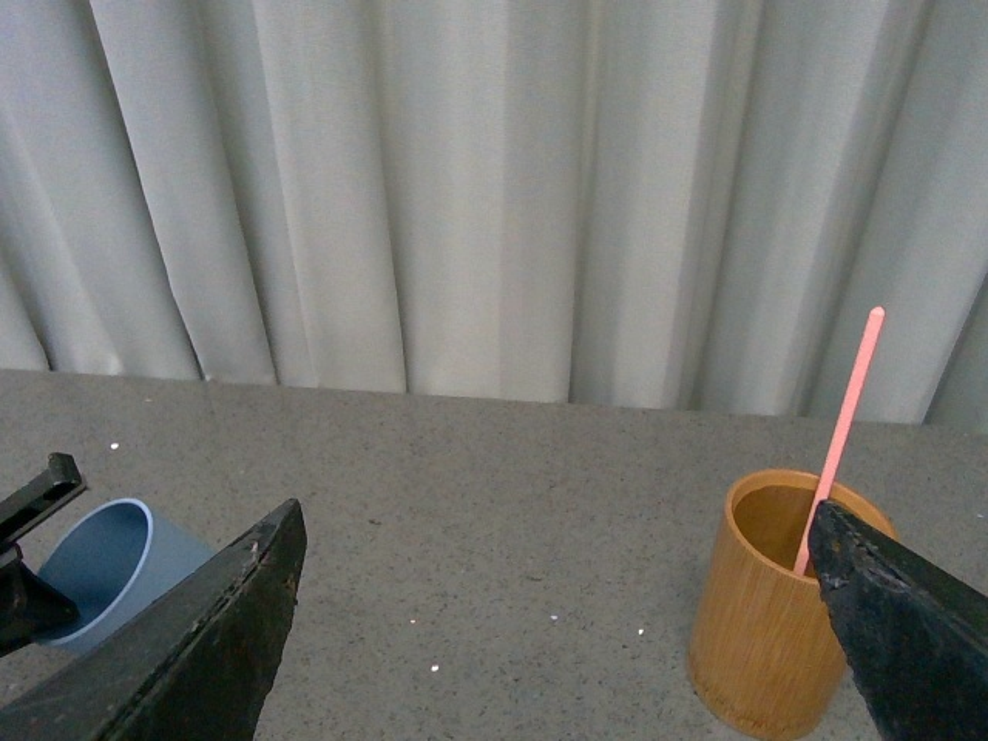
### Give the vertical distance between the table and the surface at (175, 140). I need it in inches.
10 in

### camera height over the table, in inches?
14 in

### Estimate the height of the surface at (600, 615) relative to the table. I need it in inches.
0 in

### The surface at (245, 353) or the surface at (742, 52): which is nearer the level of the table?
the surface at (245, 353)

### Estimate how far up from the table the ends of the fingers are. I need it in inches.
11 in

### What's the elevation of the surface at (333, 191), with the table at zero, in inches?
8 in

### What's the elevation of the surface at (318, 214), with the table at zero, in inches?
8 in

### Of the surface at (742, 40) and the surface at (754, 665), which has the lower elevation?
the surface at (754, 665)

